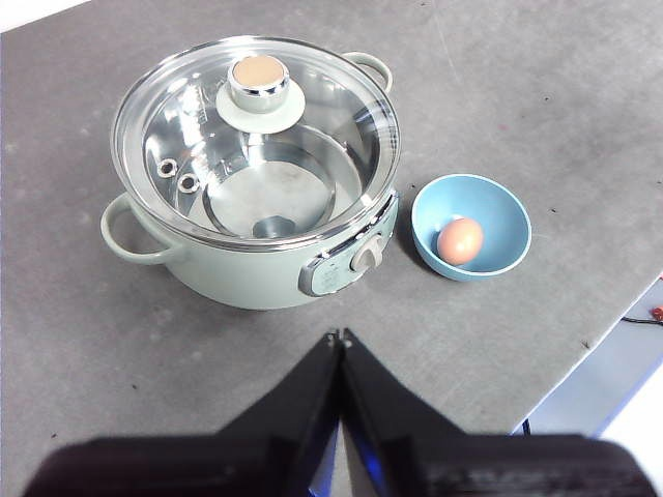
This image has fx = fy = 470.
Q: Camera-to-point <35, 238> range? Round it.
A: It's about 0.50 m away.
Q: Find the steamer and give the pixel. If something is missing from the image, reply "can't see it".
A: <260, 177>
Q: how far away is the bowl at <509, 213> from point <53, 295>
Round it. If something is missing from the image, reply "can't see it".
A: I get 0.46 m.
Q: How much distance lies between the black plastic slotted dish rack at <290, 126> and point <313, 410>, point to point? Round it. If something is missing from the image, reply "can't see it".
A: can't see it
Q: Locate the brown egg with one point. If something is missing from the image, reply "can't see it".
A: <460, 240>
